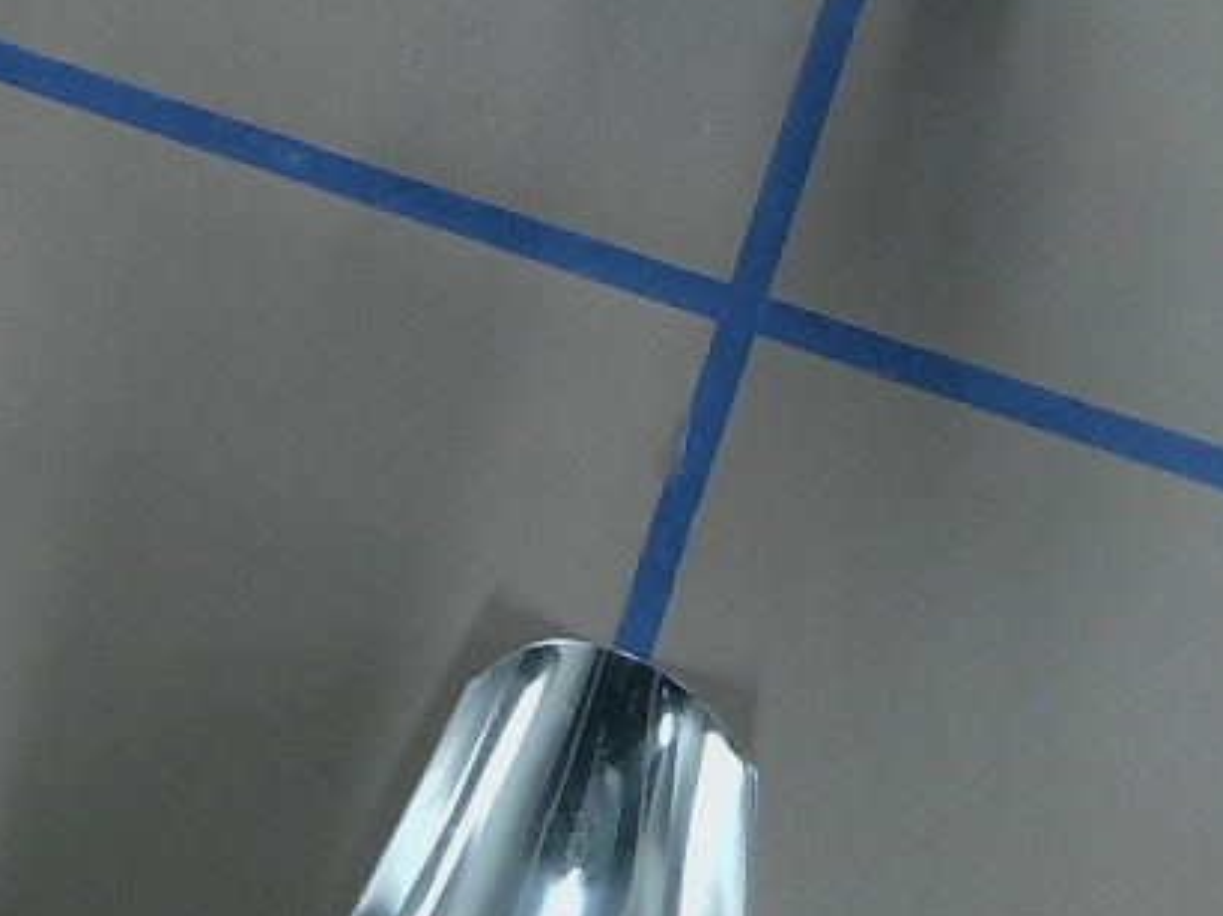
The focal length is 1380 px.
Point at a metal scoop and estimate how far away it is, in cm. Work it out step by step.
Pixel: (565, 863)
Opposite edges: (401, 820), (750, 820)
Apparent size = 750 − 401 = 349 px
Real size ≈ 8.1 cm
Depth = focal length × real size ÷ apparent size = 1380 × 8.1 ÷ 349 = 32.0 cm
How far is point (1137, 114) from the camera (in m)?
0.349
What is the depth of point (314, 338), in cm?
34.3
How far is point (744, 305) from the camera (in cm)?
34.4
